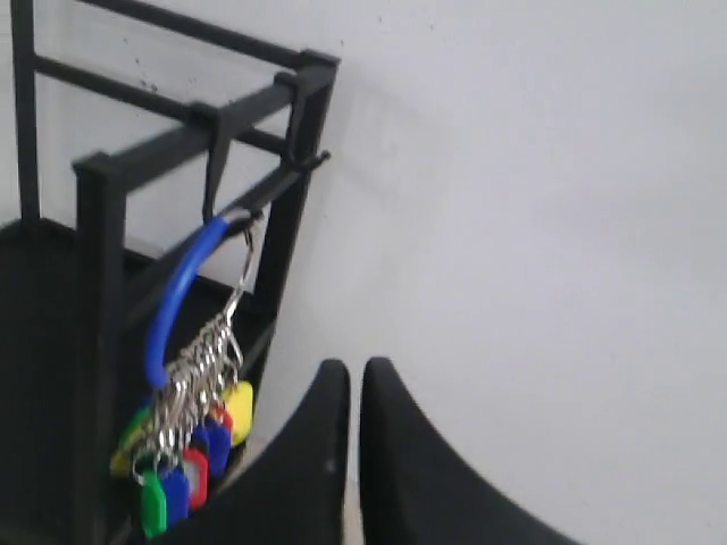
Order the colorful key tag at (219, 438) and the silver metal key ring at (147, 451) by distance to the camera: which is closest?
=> The silver metal key ring is nearer the lens.
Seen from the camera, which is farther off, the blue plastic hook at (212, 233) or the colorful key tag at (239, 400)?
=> The colorful key tag, I'd say.
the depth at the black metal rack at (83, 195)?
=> The depth is 169 mm.
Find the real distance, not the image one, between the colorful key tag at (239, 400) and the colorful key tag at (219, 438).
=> It comes to 24 mm.
